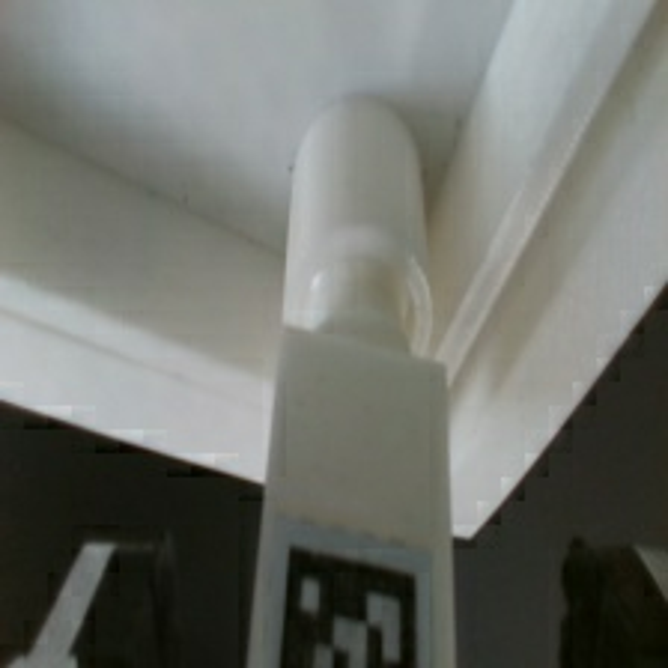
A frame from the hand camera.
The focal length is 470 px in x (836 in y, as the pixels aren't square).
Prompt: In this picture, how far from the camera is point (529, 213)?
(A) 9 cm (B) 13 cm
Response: A

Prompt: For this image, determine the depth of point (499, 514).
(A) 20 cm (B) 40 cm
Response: A

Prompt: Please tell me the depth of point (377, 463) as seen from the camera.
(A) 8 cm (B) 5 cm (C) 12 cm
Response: A

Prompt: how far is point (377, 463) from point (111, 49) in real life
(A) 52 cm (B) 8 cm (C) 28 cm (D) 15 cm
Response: B

